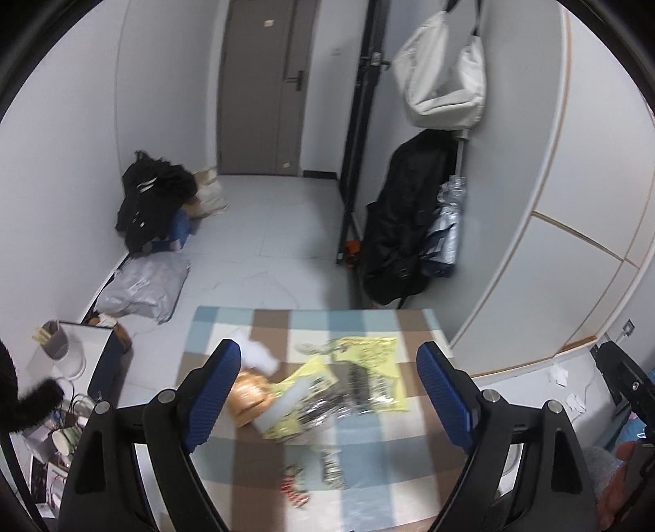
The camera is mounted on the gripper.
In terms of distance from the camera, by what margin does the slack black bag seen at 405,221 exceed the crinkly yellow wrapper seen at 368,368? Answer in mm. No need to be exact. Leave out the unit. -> 175
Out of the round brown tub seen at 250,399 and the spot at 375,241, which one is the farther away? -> spot at 375,241
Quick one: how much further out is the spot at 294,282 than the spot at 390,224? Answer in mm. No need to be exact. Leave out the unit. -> 598
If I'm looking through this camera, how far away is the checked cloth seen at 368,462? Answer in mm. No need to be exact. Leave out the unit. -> 249
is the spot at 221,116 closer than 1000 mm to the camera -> No.
